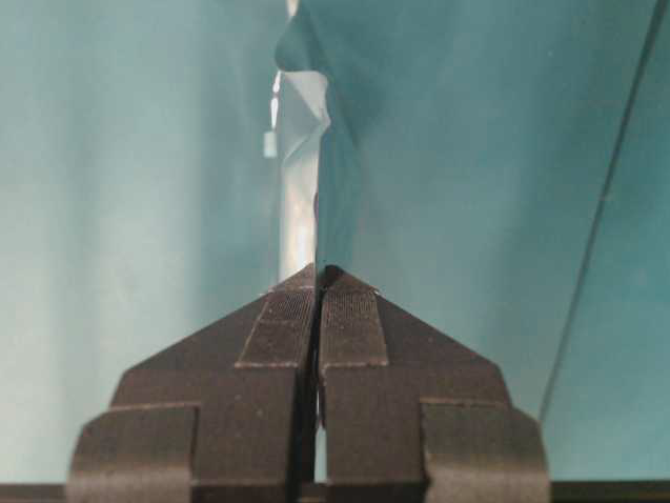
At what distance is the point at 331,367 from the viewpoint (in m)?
0.094

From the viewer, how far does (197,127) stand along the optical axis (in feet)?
0.952

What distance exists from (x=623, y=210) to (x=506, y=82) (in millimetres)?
91

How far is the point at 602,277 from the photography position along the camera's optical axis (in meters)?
0.345

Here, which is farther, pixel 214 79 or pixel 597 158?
pixel 597 158

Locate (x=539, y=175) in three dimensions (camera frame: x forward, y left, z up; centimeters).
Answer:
(31.6, -9.4, 3.5)

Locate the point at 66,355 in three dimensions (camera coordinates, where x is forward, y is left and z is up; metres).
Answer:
(0.333, 0.131, -0.051)

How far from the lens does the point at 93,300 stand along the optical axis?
0.321 meters

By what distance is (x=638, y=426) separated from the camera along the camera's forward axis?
393mm

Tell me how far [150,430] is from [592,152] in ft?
0.922

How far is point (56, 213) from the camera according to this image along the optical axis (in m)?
0.300

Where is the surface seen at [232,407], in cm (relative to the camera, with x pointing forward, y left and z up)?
(8.2, 1.2, -1.9)

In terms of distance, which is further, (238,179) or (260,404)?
(238,179)

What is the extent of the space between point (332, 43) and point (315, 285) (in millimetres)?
171

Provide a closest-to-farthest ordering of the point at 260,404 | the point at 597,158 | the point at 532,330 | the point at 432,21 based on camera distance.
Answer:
the point at 260,404 → the point at 432,21 → the point at 597,158 → the point at 532,330

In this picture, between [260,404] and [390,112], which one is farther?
[390,112]

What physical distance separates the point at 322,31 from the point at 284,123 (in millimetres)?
41

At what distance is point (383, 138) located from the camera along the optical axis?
30.0 centimetres

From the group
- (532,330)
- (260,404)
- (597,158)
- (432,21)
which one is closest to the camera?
(260,404)

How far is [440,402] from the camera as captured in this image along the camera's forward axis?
0.082 m

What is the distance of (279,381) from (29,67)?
0.761 feet

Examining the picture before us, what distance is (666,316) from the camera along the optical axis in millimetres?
360

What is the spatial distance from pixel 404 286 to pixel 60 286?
0.163 metres
